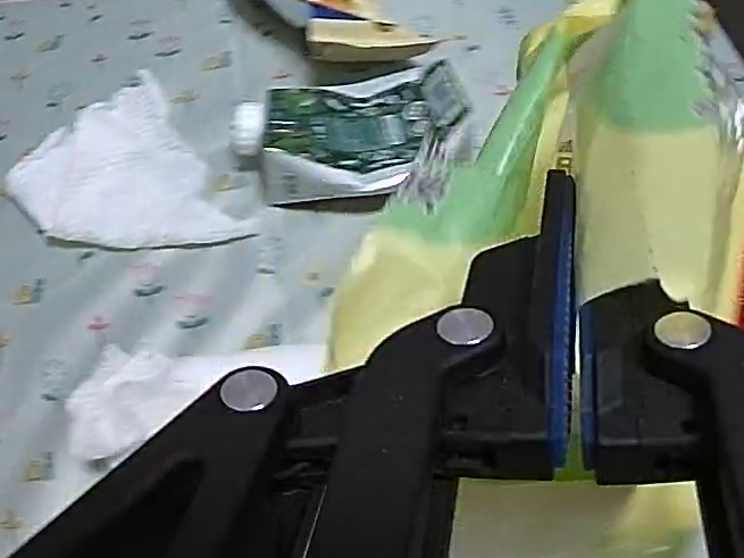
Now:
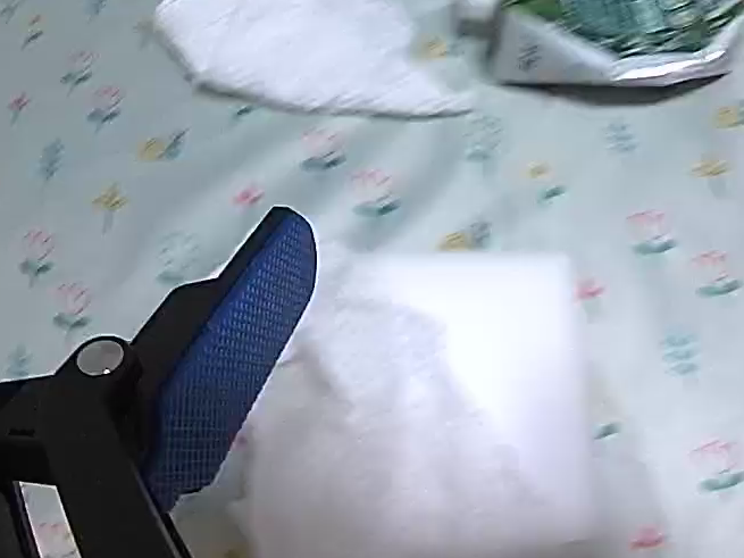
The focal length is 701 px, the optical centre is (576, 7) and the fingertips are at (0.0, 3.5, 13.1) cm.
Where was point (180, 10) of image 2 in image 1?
[24, 178]
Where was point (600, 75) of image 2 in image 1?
[350, 190]
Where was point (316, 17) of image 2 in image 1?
[128, 170]
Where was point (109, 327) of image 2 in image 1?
[16, 443]
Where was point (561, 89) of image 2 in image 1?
[325, 205]
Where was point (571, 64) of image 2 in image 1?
[325, 184]
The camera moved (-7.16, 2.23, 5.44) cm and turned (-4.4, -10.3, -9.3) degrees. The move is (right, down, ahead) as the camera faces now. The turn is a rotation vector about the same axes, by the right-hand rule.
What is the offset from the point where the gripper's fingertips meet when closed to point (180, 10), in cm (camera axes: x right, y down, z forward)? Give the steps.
In image 1: (24, 178)
Lens distortion: too large to triangulate
Depth by eye ≈ 28.4 cm
Right of the camera ≈ -18.1 cm
Down from the camera ≈ 0.2 cm
From the fingertips = (right, down, depth) - fingertips = (-18.1, 0.2, 28.4) - (0.0, 3.5, 13.1) = (-18.1, -3.3, 15.3) cm
Would closing now pinch that exact spot? no
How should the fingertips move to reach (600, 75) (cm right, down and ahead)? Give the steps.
In image 1: (350, 190)
Lens distortion: too large to triangulate
Depth by eye ≈ 28.9 cm
Right of the camera = (x - centre x) * depth / focal length = (600 - 576) * 28.9 / 701 = 1.0 cm
Down from the camera = (y - centre y) * depth / focal length = (75 - 7) * 28.9 / 701 = 2.8 cm
From the fingertips = (right, down, depth) - fingertips = (1.0, 2.8, 28.9) - (0.0, 3.5, 13.1) = (1.0, -0.7, 15.8) cm
Would closing now pinch that exact spot? no
